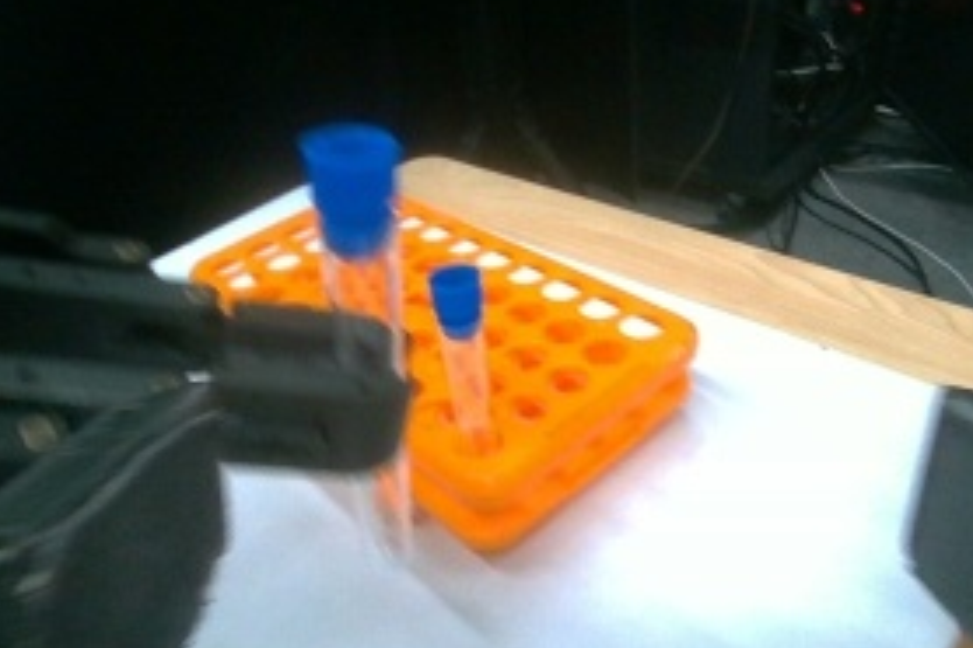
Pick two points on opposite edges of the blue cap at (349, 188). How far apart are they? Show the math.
Physical span ~ 1.5 cm
Opposite edges: (313, 199), (394, 177)
Span in pixels = sqrt((394 - 313)**2 + (199 - 177)**2) = 84 px
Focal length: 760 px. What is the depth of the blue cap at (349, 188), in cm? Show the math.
Distance from the camera = focal length * physical span / span in pixels = 760 * 1.5 / 84 = 13.6 cm
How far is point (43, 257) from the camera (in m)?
0.166
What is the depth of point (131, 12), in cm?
96.4
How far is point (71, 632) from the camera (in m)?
0.058
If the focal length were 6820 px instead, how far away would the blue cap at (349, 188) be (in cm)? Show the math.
Distance from the camera = focal length * physical span / span in pixels = 6820 * 1.5 / 84 = 121.8 cm
